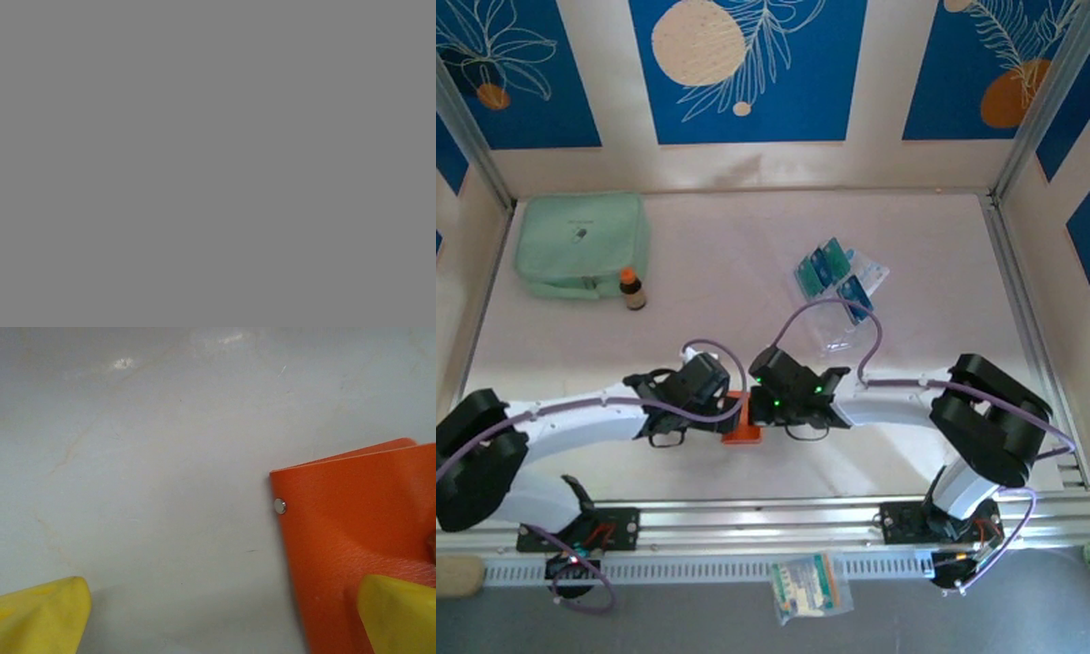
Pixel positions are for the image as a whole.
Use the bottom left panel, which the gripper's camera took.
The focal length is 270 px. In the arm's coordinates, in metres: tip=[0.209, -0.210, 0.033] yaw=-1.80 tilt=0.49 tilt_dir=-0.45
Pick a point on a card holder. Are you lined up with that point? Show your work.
Card holder: pixel (354, 539)
Where the gripper would land: (217, 573)
Offset right in the picture: about 0.054 m
Offset up in the picture: about 0.015 m
Picture right, in the arm's axes = (cos(yaw), sin(yaw)) = (cos(-1.80), sin(-1.80)) = (-0.227, -0.974)
Picture up, in the arm's axes = (-sin(yaw), cos(yaw)) = (0.974, -0.227)
Move = offset right * picture right + offset up * picture up = 0.054 * (-0.227, -0.974) + 0.015 * (0.974, -0.227) = (0.002, -0.056) m
Goal = tip + move = (0.209, -0.210) + (0.002, -0.056) = (0.211, -0.266) m
Length of the move = sqrt(0.002^2 + (-0.056)^2) = 0.056 m
Lined up (within 0.02 m)? 0.056 >= 0.02, so no
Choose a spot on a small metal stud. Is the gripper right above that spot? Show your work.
Small metal stud: pixel (279, 505)
Where the gripper would land: (217, 573)
Offset right in the picture: about 0.025 m
Offset up in the picture: about 0.028 m
Picture right, in the arm's axes = (cos(yaw), sin(yaw)) = (cos(-1.80), sin(-1.80)) = (-0.227, -0.974)
Picture up, in the arm's axes = (-sin(yaw), cos(yaw)) = (0.974, -0.227)
Move = offset right * picture right + offset up * picture up = 0.025 * (-0.227, -0.974) + 0.028 * (0.974, -0.227) = (0.022, -0.031) m
Goal = tip + move = (0.209, -0.210) + (0.022, -0.031) = (0.231, -0.241) m
Length of the move = sqrt(0.022^2 + (-0.031)^2) = 0.038 m
Lined up (within 0.02 m)? 0.038 >= 0.02, so no
